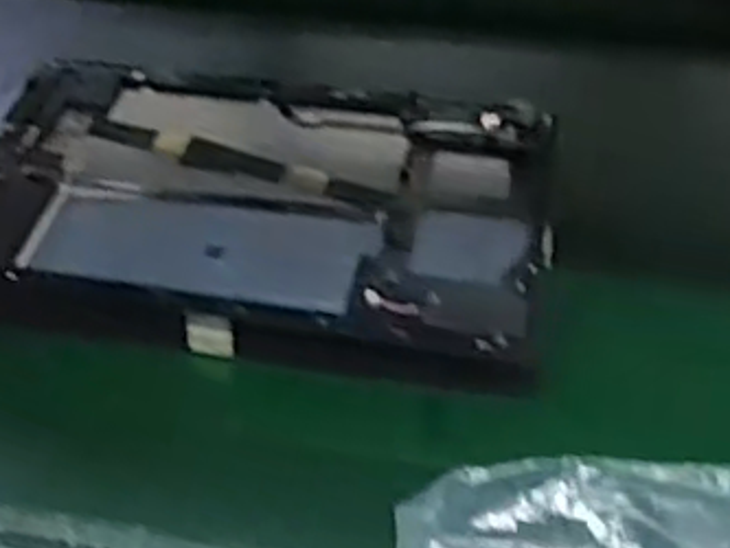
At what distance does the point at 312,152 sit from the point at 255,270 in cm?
7.2

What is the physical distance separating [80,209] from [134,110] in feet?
0.225

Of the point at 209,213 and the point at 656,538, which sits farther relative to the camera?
the point at 209,213

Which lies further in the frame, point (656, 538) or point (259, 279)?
point (259, 279)

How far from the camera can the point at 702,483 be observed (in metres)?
0.387

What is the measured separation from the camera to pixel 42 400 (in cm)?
43.2

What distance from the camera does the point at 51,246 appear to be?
465 millimetres

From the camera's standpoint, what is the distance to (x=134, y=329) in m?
0.452

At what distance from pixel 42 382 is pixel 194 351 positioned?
0.187 ft

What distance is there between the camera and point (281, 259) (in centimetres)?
46.1

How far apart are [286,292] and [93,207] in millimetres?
93

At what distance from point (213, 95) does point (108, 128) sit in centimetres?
5.2

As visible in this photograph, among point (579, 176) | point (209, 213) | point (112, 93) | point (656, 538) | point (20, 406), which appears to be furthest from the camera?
point (579, 176)

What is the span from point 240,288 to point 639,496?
6.23 inches

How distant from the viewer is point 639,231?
1.113m

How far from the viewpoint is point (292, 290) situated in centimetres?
44.9

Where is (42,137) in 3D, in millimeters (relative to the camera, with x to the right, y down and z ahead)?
(-137, -58, 509)

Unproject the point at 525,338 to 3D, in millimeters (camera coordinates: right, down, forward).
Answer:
(55, 22, 434)

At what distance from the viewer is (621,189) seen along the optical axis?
1103 millimetres

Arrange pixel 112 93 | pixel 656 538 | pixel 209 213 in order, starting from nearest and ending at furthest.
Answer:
pixel 656 538
pixel 209 213
pixel 112 93

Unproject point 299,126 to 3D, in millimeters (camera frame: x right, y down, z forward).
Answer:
(-28, -63, 520)

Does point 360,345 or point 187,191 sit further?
point 187,191

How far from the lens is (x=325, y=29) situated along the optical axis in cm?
102.1
